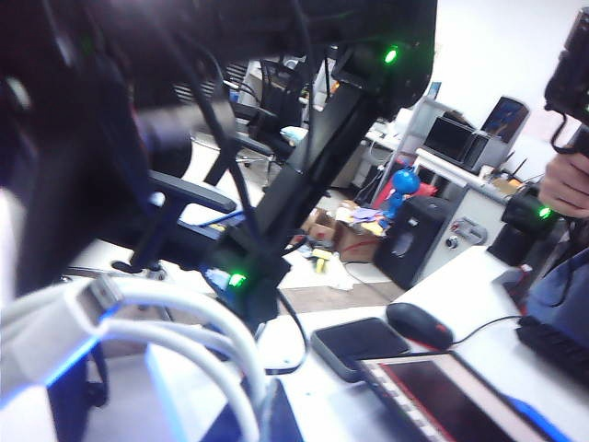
I'm trying to figure out how much farther back point 405,279 is than point 301,385. Any idea?
a: 1.10 meters
b: 2.11 meters
b
How far is point 378,205 from where the picture was taken?
a: 3.06 meters
b: 10.31 meters
c: 1.67 meters
d: 5.62 meters
a
Give me the depth of point 513,130.
a: 1.32 meters
b: 2.86 meters
b
camera to point 530,141 distance pls
a: 1.81 meters
b: 1.17 meters
c: 2.80 meters
c
